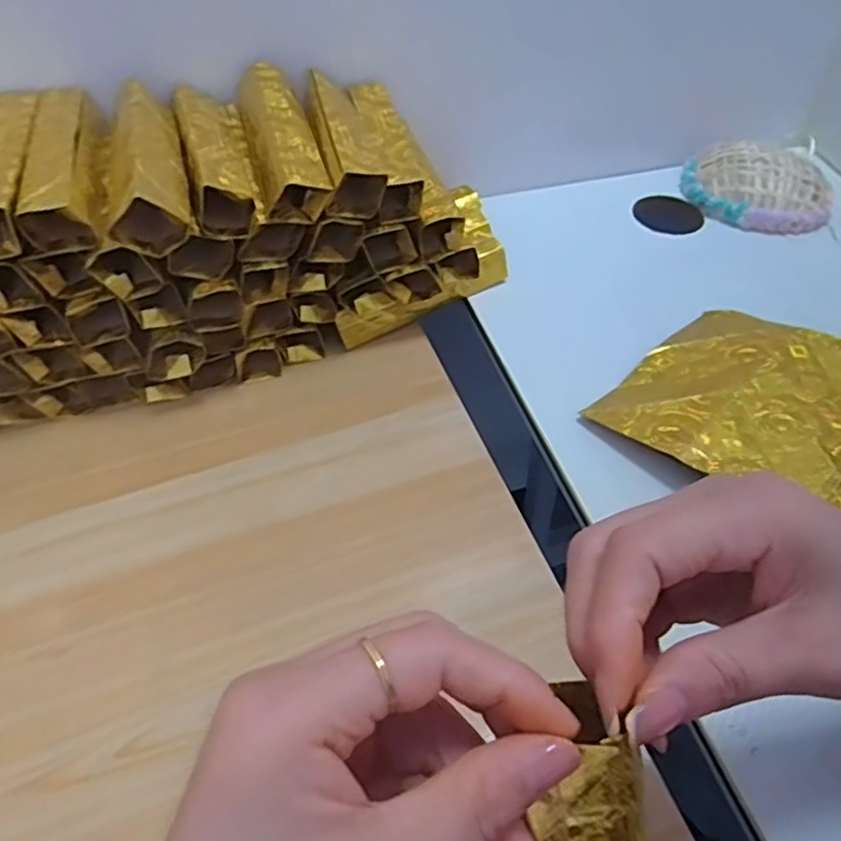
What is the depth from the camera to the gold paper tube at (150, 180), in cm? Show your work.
Opposite edges: (127, 83), (158, 258)
Real span across the line of sight ≈ 10.1 cm
Span in the image = √((158 - 127)² + (258 - 83)²) = 178 px
Focal length ≈ 690 px
Depth = focal length · real span / span in the image = 690 · 10.1 / 178 = 39.2 cm
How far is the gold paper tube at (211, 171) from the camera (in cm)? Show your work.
Opposite edges: (203, 93), (234, 238)
Real span across the line of sight ≈ 8.9 cm
Span in the image = √((234 - 203)² + (238 - 93)²) = 148 px
Depth = focal length · real span / span in the image = 690 · 8.9 / 148 = 41.5 cm
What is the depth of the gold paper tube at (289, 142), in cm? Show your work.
Opposite edges: (263, 61), (307, 224)
Real span across the line of sight ≈ 10.3 cm
Span in the image = √((307 - 263)² + (224 - 61)²) = 169 px
Depth = focal length · real span / span in the image = 690 · 10.3 / 169 = 42.1 cm
